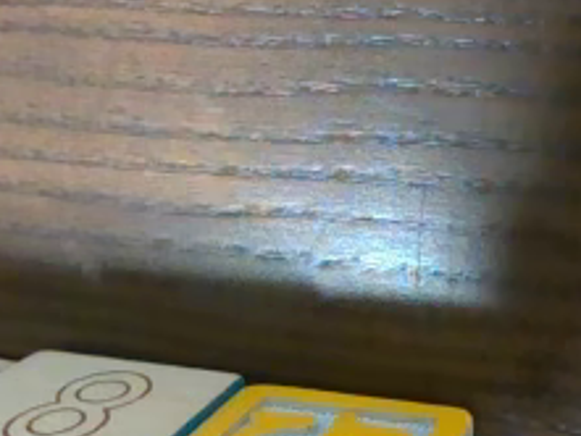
### Work out how far the point at (371,185) is from the point at (319,3). [inches] Don't use digits.
One inch.

### In this picture, how far from the camera is the point at (279,400) in inches? Don't use digits.
Four inches.

### What's the depth to the point at (371,185) in inches? Don't use digits.
Four inches.

### What is the distance between the camera and the point at (130,303) in inches? Don't use digits.
Five inches.

### What's the distance to the point at (577,290) from the camera position in inches? Don't use digits.
Four inches.

### Work out how far the point at (1,411) is from the camera's viewpoint. [inches] Don't use digits.
Four inches.

